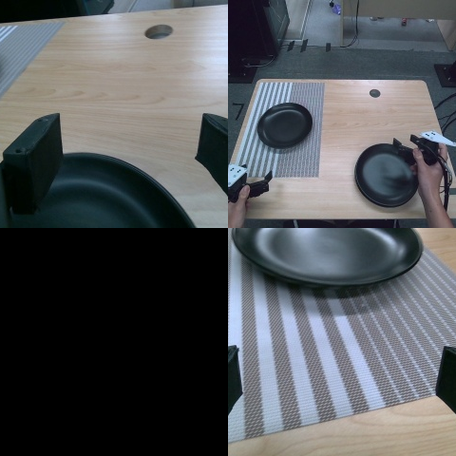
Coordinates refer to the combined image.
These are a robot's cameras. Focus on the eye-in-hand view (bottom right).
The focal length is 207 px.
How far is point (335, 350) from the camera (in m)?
0.165
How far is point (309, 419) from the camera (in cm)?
13.0
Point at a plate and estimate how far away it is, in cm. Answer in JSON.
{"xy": [328, 252], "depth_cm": 25.4}
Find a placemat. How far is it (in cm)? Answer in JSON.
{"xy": [318, 356], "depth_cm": 16.0}
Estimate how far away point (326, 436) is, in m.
0.125
